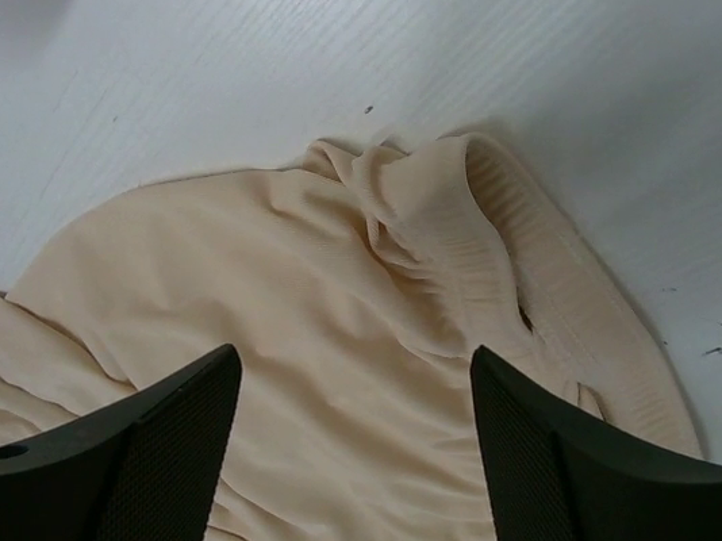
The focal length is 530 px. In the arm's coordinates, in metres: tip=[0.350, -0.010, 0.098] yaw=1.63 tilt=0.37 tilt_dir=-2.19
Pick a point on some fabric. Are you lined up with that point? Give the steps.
Fabric: pixel (356, 273)
Spot straight below the gripper: (413, 229)
Gap right in the picture ≈ -0.024 m
Gap up in the picture ≈ -0.026 m
Picture right, in the arm's axes = (cos(yaw), sin(yaw)) = (cos(1.63), sin(1.63)) = (-0.059, 0.998)
Picture up, in the arm's axes = (-sin(yaw), cos(yaw)) = (-0.998, -0.059)
Move = gap right × picture right + gap up × picture up = -0.024 × (-0.059, 0.998) + (-0.026) × (-0.998, -0.059) = (0.027, -0.022) m
Goal = tip + move = (0.350, -0.010) + (0.027, -0.022) = (0.377, -0.032) m
Distance to move = √(0.027² + (-0.022)²) = 0.035 m
Lined up (within 0.02 m)? 0.035 ≥ 0.02, so no
